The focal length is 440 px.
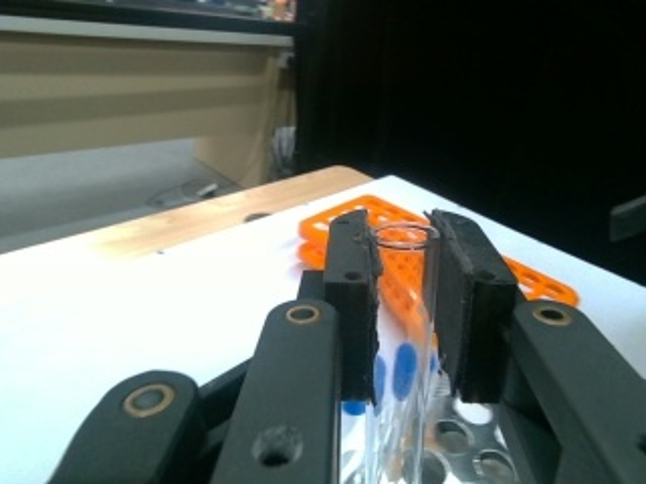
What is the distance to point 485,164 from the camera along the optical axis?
1198 mm

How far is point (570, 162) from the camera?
1.024 meters

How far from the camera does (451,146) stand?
1.274 m

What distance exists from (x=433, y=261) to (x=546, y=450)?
42mm

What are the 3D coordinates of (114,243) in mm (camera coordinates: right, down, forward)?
(-215, 1, 469)

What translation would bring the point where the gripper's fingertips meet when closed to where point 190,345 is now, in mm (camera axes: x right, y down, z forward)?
(-116, 75, 223)

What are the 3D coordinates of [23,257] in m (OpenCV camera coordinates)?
(-0.280, 0.014, 0.431)

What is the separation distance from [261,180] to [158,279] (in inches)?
64.53

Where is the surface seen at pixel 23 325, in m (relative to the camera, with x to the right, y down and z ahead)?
(-0.216, 0.061, 0.331)

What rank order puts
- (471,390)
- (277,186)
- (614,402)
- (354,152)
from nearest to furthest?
(614,402)
(471,390)
(277,186)
(354,152)

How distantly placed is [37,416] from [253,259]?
0.719 feet

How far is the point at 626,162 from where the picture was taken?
3.057 feet

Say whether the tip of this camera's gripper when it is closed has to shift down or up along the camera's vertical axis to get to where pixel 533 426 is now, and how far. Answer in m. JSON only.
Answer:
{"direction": "down", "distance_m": 0.029}

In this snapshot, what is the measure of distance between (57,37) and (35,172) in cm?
89.1

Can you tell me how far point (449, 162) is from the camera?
1289 millimetres

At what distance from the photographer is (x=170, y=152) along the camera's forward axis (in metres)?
2.412

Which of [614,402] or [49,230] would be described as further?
[49,230]

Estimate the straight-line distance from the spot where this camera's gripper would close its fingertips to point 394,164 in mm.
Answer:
1385

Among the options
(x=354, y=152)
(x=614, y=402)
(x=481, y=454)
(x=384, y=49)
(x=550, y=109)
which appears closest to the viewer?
(x=614, y=402)

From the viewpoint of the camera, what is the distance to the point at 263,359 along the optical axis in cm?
6.4

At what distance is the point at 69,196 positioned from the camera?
71.97 inches

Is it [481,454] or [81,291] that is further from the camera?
[81,291]

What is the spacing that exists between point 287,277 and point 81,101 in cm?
130.0

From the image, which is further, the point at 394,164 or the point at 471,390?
the point at 394,164

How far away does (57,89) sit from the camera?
1346mm

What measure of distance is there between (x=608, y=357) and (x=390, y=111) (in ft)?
4.714

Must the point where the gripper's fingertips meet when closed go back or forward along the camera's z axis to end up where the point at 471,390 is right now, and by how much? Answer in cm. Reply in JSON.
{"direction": "back", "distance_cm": 2.7}
